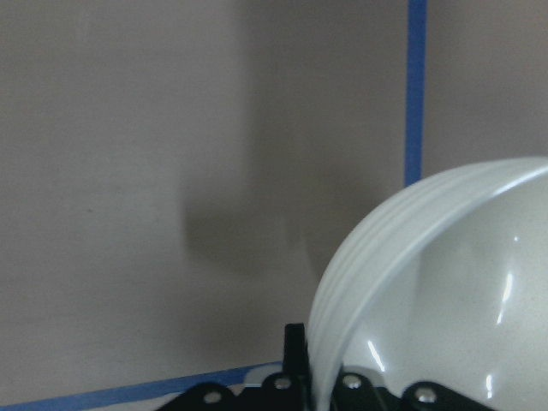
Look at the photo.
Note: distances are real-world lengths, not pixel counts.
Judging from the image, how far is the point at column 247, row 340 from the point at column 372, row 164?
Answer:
Around 11.8 cm.
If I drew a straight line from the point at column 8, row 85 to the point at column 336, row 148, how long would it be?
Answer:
15.5 cm or so.
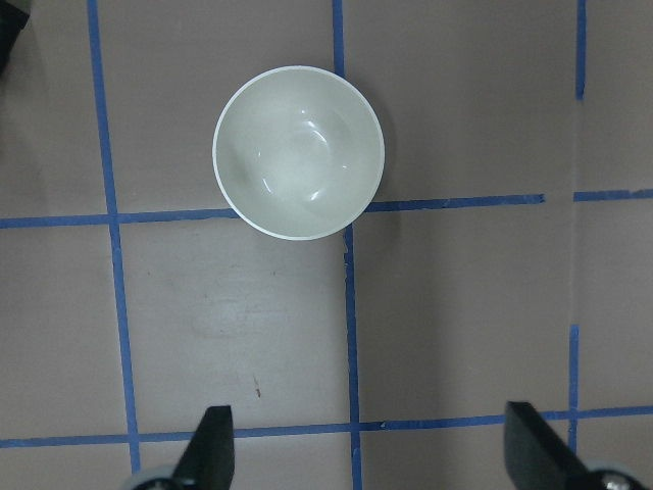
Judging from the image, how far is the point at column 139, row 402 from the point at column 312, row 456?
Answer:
Around 19.7 cm.
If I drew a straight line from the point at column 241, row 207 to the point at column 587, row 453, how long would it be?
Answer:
46.5 cm or so.
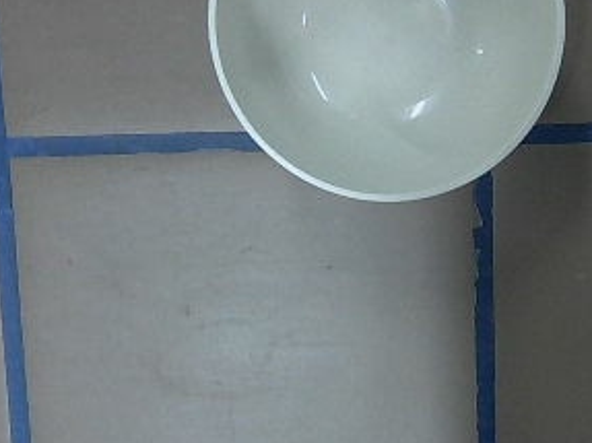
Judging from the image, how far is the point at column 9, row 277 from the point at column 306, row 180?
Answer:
Around 14.8 cm.
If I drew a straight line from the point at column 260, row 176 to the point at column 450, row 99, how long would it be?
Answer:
9.0 cm or so.
